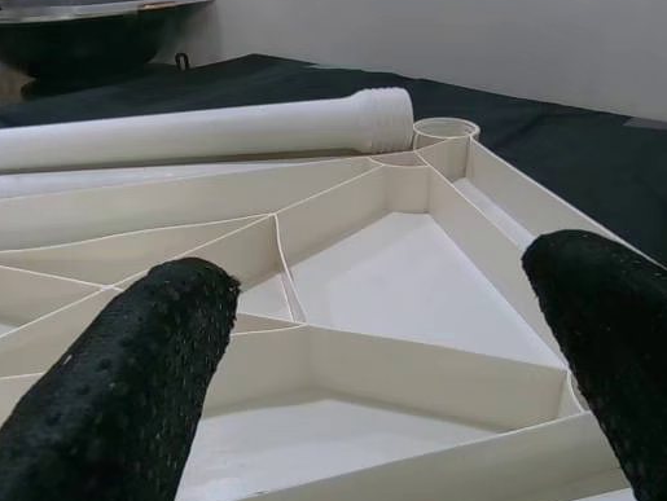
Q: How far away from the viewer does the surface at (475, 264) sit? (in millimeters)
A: 285 mm
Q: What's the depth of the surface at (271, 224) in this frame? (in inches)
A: 11.4 in
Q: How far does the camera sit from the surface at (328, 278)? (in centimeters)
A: 27.5 cm
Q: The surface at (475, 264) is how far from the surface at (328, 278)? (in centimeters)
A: 8.2 cm
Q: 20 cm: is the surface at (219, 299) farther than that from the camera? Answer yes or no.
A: No
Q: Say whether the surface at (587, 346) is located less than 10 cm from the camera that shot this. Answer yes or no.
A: Yes
